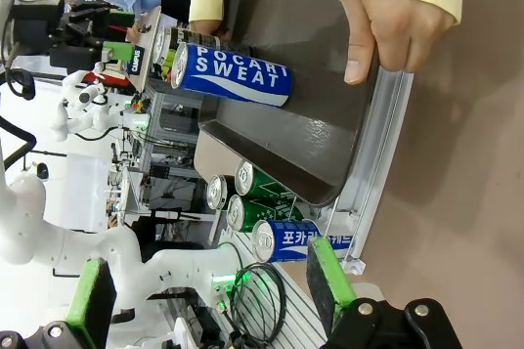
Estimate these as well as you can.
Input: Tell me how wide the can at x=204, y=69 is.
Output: 5.0 centimetres
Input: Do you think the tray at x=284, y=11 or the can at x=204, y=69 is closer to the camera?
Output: the can
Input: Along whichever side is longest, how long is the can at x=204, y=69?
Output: 14.1 centimetres
